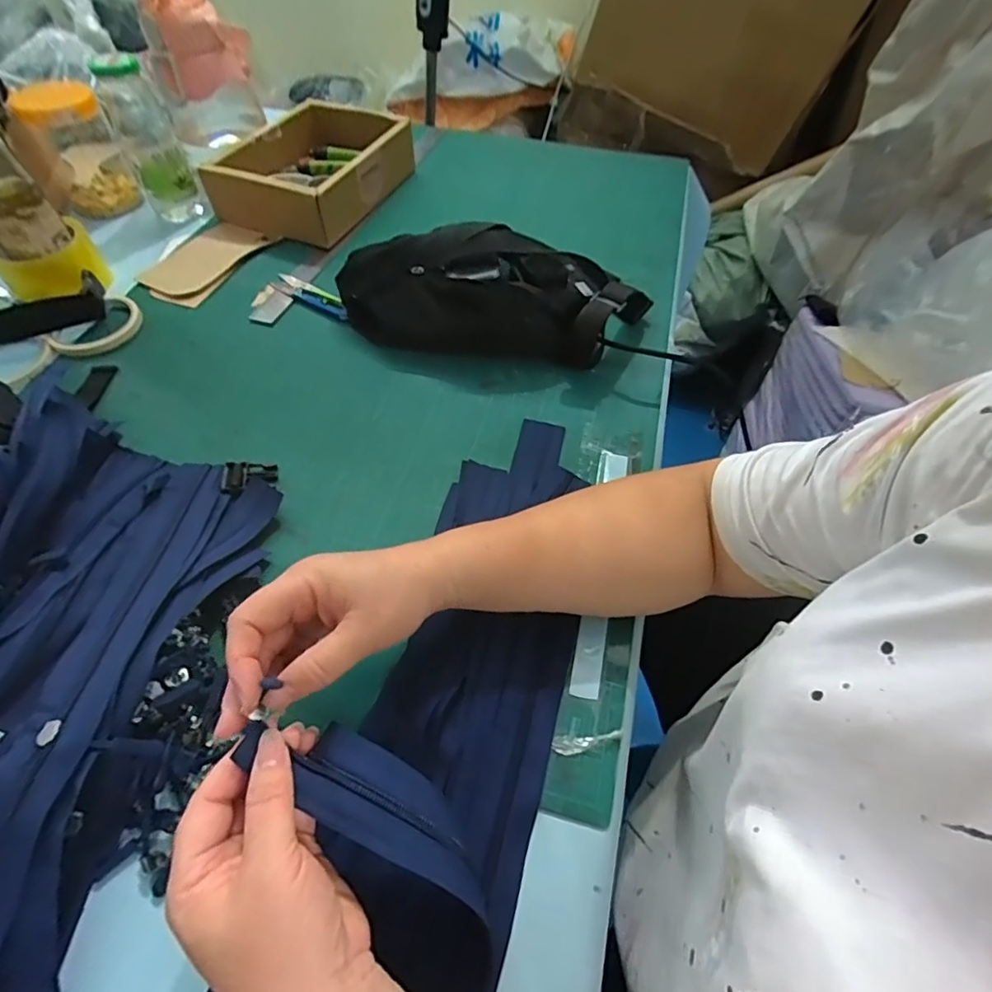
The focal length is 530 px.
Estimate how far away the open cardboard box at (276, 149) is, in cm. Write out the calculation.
Edge pixels: (232, 225), (406, 119)
Real span ≈ 27.3 cm
Span in the image = √((406 − 232)² + (225 − 119)²) = 204 px
Distance from the camera = focal length × real span ÷ span in the image = 530 × 27.3 ÷ 204 = 70.9 cm
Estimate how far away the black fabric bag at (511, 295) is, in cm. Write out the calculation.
Edge pixels: (338, 272), (650, 307)
Real span ≈ 32.8 cm
Span in the image = √((650 − 338)² + (307 − 272)²) = 314 px
Distance from the camera = focal length × real span ÷ span in the image = 530 × 32.8 ÷ 314 = 55.4 cm
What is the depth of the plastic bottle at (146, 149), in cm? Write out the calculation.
Edge pixels: (105, 55), (190, 221)
Real span ≈ 22.5 cm
Span in the image = √((190 − 105)² + (221 − 55)²) = 186 px
Distance from the camera = focal length × real span ÷ span in the image = 530 × 22.5 ÷ 186 = 64.1 cm
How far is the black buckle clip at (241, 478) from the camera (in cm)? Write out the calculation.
Edge pixels: (222, 478), (278, 478)
Real span ≈ 4.7 cm
Span in the image = 278 − 222 = 56 px
Distance from the camera = focal length × real span ÷ span in the image = 530 × 4.7 ÷ 56 = 44.5 cm
